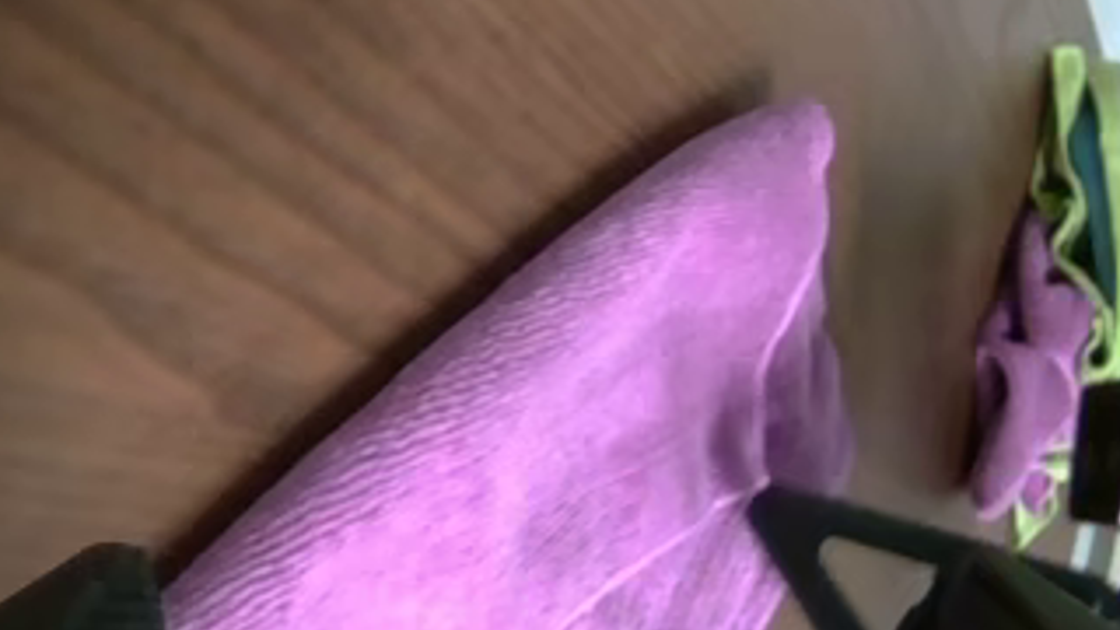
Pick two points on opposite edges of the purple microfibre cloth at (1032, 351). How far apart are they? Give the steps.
Physical span ≈ 13.6 cm
Opposite edges: (1001, 512), (1052, 251)
Apparent span = sqrt((1052 - 1001)^2 + (512 - 251)^2) = 266 px
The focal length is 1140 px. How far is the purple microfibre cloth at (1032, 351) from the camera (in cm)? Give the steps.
Distance from the camera = focal length * physical span / apparent span = 1140 * 13.6 / 266 = 58.3 cm
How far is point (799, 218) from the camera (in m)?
0.333
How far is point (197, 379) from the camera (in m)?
0.185
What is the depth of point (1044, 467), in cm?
64.7
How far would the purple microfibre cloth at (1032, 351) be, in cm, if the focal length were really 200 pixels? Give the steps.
Distance from the camera = focal length * physical span / apparent span = 200 * 13.6 / 266 = 10.2 cm
